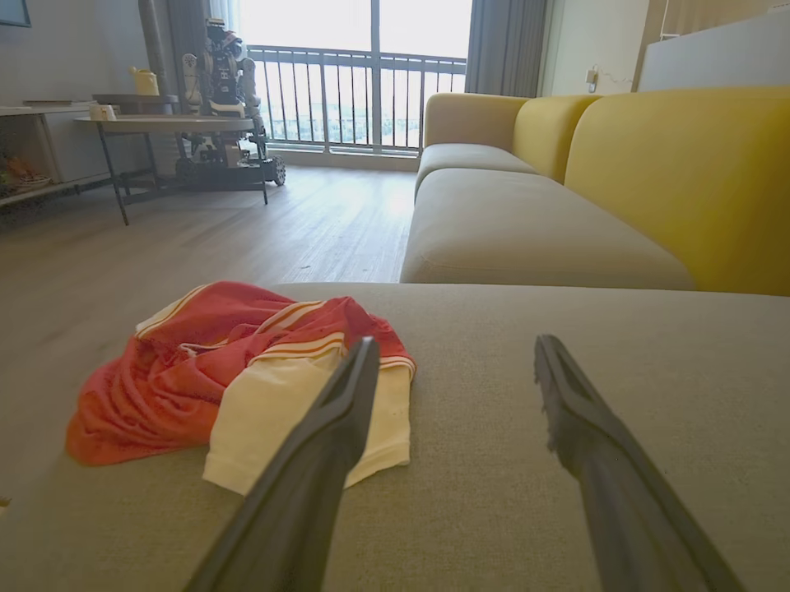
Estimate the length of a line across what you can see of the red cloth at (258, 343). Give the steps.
Actual size ~ 22.5 cm
Endpoints: (75, 413), (359, 306)
Size in pixels = sqrt((359 - 75)**2 + (413 - 306)**2) = 303 px
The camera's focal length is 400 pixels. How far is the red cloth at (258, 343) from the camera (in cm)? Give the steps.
Distance = focal length * actual size / size in pixels = 400 * 22.5 / 303 = 29.7 cm
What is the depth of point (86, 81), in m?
2.33
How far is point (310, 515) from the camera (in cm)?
6.5
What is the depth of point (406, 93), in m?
3.72
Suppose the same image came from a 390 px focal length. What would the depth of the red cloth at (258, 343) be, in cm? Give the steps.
Distance = focal length * actual size / size in pixels = 390 * 22.5 / 303 = 29.0 cm
